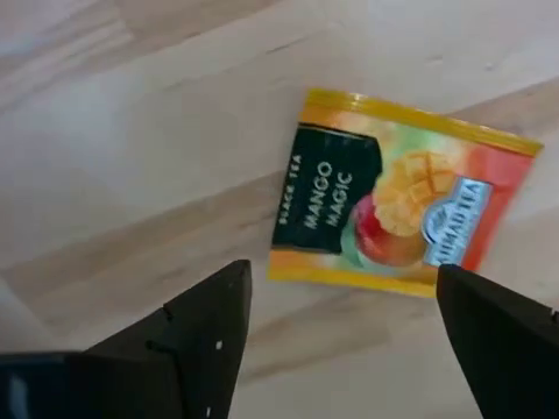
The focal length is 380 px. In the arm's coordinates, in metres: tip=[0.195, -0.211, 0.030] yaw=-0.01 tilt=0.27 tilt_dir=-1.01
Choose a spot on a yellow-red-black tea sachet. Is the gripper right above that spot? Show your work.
Yellow-red-black tea sachet: pixel (398, 199)
Going straight down, the gripper lands at: (334, 230)
Error right in the image ≈ 0.021 m
Error up in the image ≈ 0.011 m
Image right, in the arm's axes = (cos(yaw), sin(yaw)) = (cos(-0.01), sin(-0.01)) = (1.000, -0.010)
Image up, in the arm's axes = (-sin(yaw), cos(yaw)) = (0.010, 1.000)
Move = error right * image right + error up * image up = 0.021 * (1.000, -0.010) + 0.011 * (0.010, 1.000) = (0.021, 0.011) m
Target = tip + move = (0.195, -0.211) + (0.021, 0.011) = (0.216, -0.200) m
Distance to move = sqrt(0.021^2 + 0.011^2) = 0.024 m
Lined up (within 0.02 m)? 0.024 >= 0.02, so no
